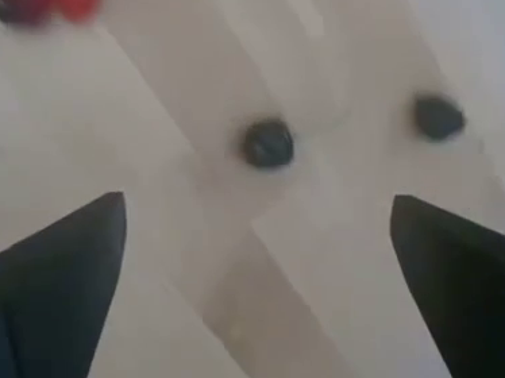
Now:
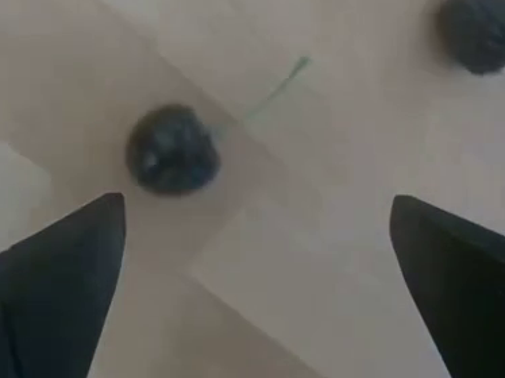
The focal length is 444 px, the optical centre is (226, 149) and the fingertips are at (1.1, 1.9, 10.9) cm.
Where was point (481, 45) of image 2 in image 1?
[436, 126]
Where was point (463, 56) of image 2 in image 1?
[427, 130]
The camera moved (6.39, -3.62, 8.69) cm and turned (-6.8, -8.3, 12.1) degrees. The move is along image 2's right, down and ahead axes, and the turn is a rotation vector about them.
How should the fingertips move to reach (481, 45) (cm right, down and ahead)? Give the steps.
Match in image 1: (436, 126)
Lens distortion: small
Corrected for the turn = (436, 126) rotated by (6.8, 8.3, -12.1) degrees = (509, 13)
Shift in y = 13 − 45 = -32 px
Pixels from centre = 13 − 149 = -136 px
Depth = (focal length × move down − pixels from centre × move ahead) / shift = (444 × (-3.62) − (-136) × 8.69) / (-32) = (-1607.28 − (-1181.84)) / (-32) = -425.44 / (-32) = 13.3 cm
Right of the camera = (x − centre x) × depth / focal length = (481 − 226) × 13.3 / 444 = 7.6 cm
Down from the camera = (y − centre y) × depth / focal length = (45 − 149) × 13.3 / 444 = -3.1 cm
Offset = (right, down, depth) − fingertips = (7.6, -3.1, 13.3) − (1.1, 1.9, 10.9) = (6.5, -5.0, 2.4) cm
Between the fingers? no
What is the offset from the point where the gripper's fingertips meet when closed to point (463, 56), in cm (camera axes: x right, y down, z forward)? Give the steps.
Match in image 1: (427, 130)
Lens distortion: small
Corrected for the turn = (427, 130) rotated by (6.8, 8.3, -12.1) degrees = (499, 20)
Shift in x = 499 − 463 = 36 px
Pixels from centre = 499 − 226 = 273 px
Depth = (focal length × move right − pixels from centre × move ahead) / shift = (444 × 6.39 − 273 × 8.69) / 36 = (2837.16 − 2372.37) / 36 = 464.79 / 36 = 12.9 cm
Right of the camera = (x − centre x) × depth / focal length = (463 − 226) × 12.9 / 444 = 6.9 cm
Down from the camera = (y − centre y) × depth / focal length = (56 − 149) × 12.9 / 444 = -2.7 cm
Offset = (right, down, depth) − fingertips = (6.9, -2.7, 12.9) − (1.1, 1.9, 10.9) = (5.8, -4.6, 2.0) cm
Between the fingers? no
